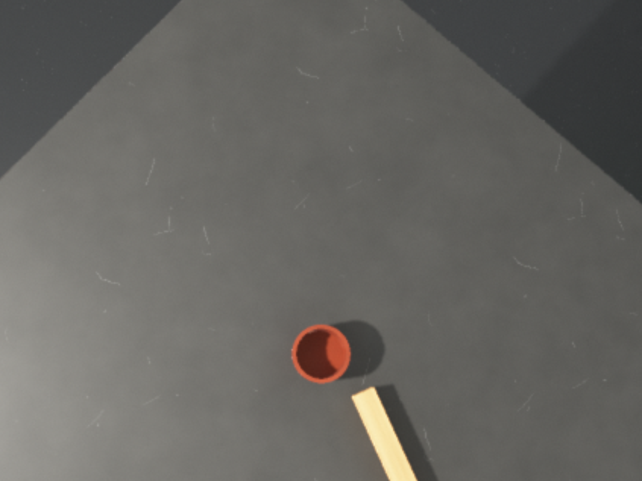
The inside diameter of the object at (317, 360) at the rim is 3.4 centimetres.
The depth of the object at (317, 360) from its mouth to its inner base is 2.1 centimetres.
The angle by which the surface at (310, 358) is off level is 0 degrees.
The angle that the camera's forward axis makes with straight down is 12 degrees.
